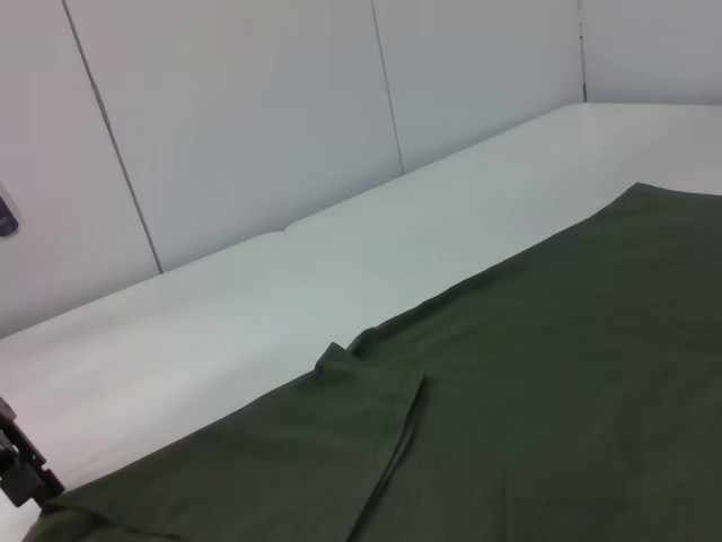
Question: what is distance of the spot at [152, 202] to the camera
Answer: 32.4 inches

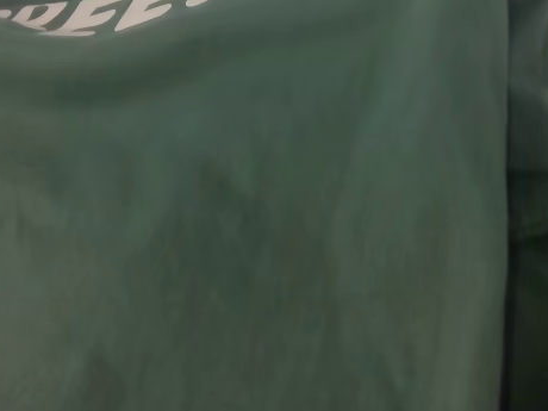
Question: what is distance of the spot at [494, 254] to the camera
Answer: 8.3 inches

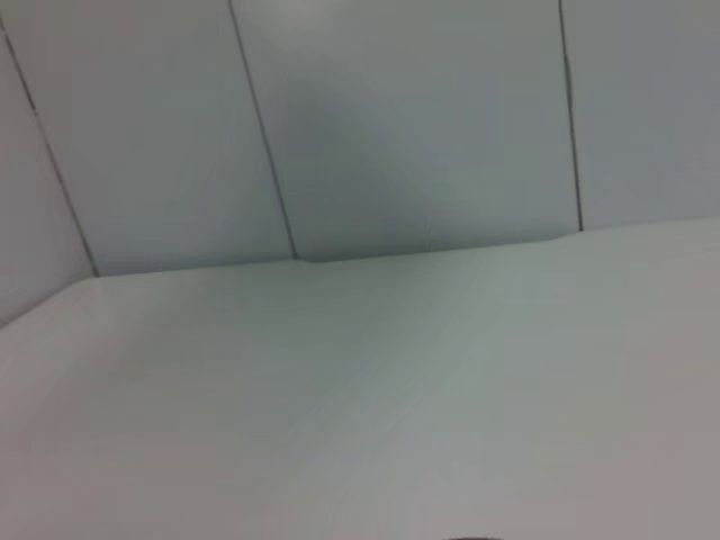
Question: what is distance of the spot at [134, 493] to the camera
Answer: 21.1 inches

